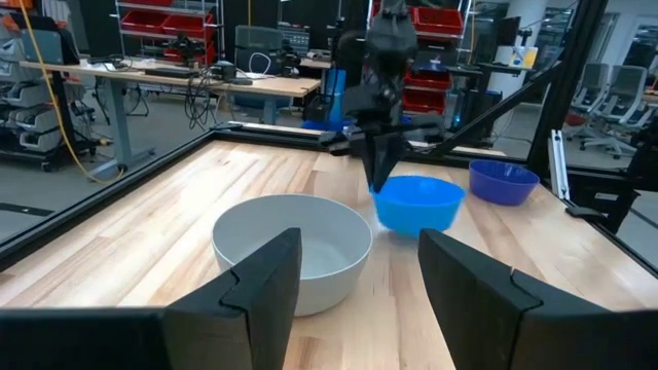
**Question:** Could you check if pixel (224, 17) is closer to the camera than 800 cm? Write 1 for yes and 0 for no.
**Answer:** 1

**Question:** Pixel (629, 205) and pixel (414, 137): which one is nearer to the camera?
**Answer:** Pixel (414, 137).

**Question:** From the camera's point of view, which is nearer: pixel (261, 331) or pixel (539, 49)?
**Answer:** Pixel (261, 331).

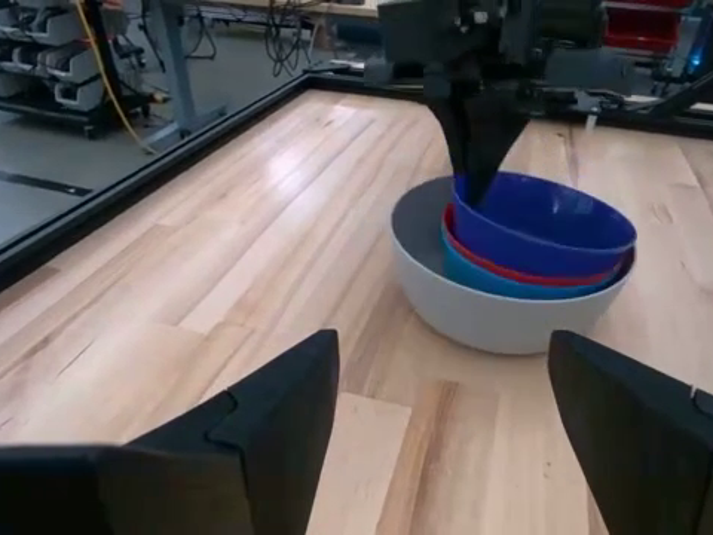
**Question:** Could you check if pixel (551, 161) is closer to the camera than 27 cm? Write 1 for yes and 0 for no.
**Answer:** 0

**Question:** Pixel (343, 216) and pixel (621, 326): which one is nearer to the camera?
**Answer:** Pixel (621, 326).

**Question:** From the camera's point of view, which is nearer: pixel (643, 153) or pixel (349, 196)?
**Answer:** Pixel (349, 196).

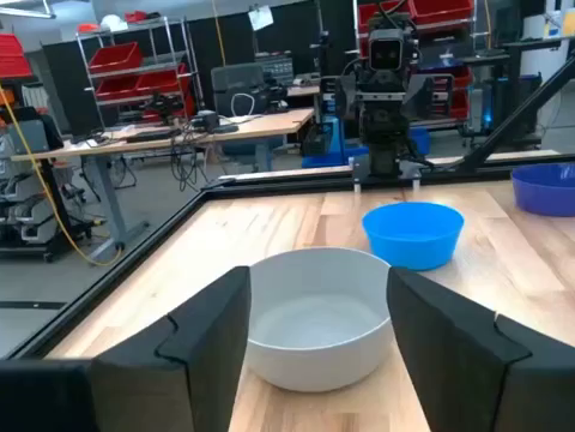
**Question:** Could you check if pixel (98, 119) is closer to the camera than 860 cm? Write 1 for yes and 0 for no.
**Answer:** 1

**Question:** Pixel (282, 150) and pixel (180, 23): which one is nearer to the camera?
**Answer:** Pixel (282, 150).

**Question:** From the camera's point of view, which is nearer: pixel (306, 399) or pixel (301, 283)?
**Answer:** Pixel (306, 399).

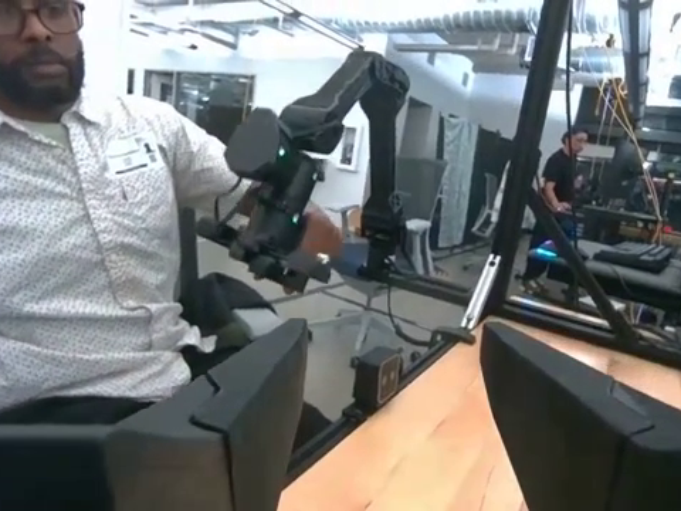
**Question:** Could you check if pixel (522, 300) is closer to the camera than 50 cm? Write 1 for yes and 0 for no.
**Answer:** 0

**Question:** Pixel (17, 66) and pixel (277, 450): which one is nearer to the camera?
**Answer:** Pixel (277, 450).

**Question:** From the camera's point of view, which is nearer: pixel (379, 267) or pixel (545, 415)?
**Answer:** Pixel (545, 415).

